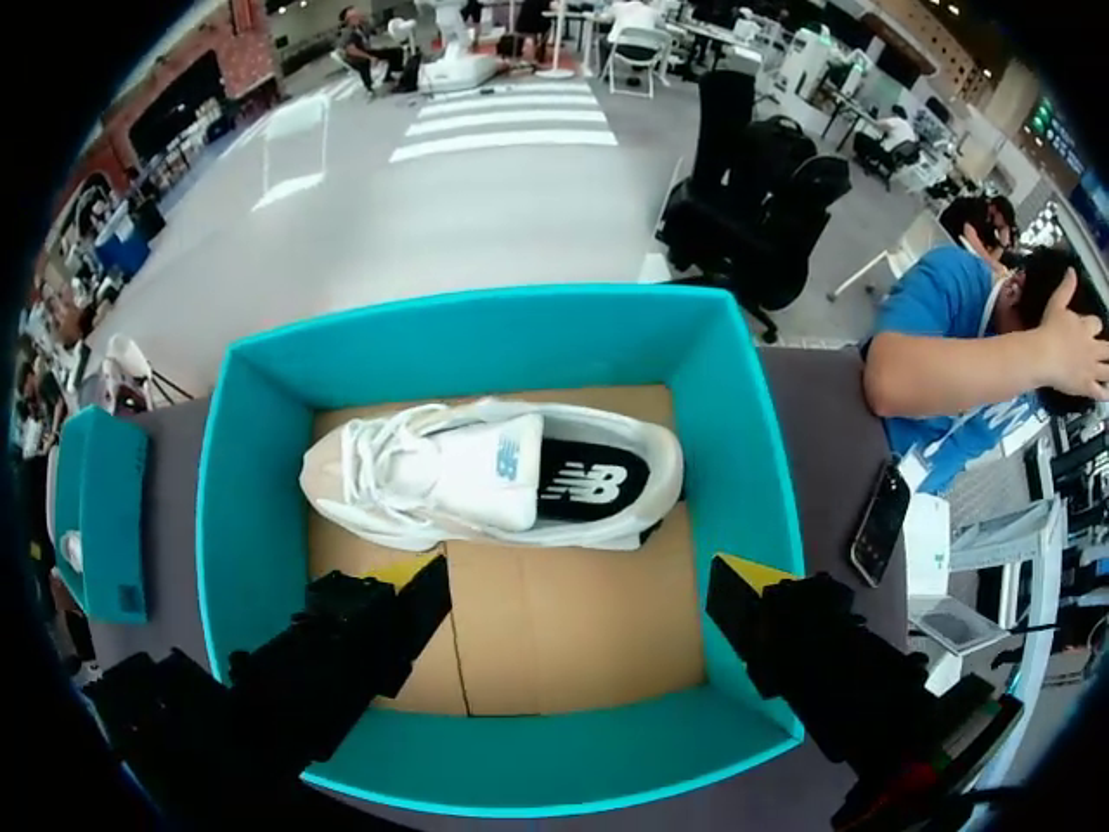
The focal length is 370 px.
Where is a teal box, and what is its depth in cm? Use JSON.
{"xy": [538, 337], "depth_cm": 24.6}
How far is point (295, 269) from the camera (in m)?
0.85
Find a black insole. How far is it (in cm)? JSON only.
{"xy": [591, 481], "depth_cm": 26.0}
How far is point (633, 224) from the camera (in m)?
0.92
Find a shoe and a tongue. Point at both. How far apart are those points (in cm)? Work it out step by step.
Shoe: pixel (510, 472), depth ≈ 19.1 cm
Tongue: pixel (475, 472), depth ≈ 19.7 cm
Difference in the image plane ≈ 2.1 cm
Depth difference = 19.7 - 19.1 = 0.6 cm
Total distance = sqrt(difference in the image plane^2 + depth difference^2) = sqrt(2.1^2 + 0.6^2) = 2.2 cm
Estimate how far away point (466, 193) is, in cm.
88.5
